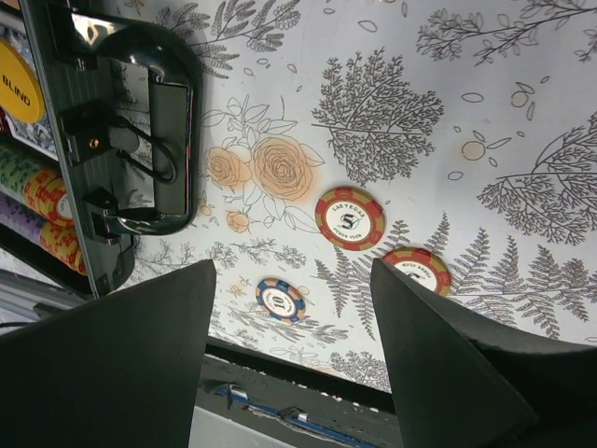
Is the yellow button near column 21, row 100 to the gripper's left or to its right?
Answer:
Left
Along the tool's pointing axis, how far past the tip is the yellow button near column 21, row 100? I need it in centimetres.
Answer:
11.1 centimetres
